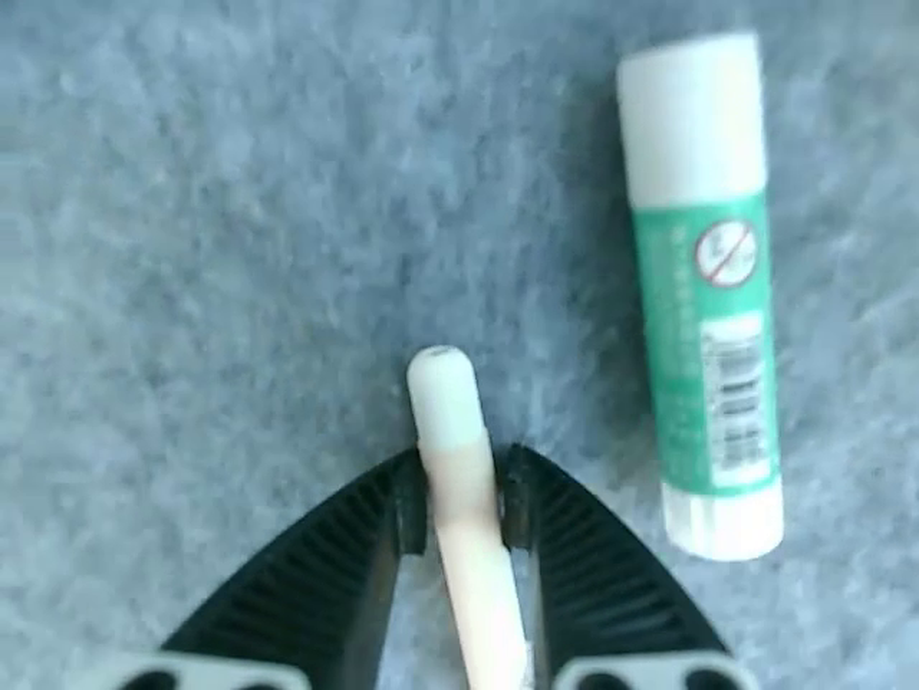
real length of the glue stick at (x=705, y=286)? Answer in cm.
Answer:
8.0 cm
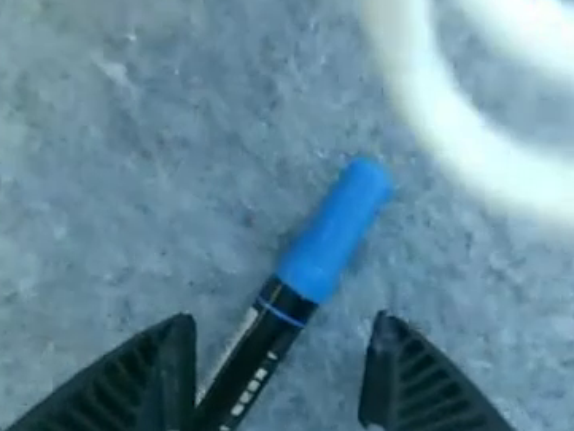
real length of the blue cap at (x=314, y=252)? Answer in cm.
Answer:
2.7 cm
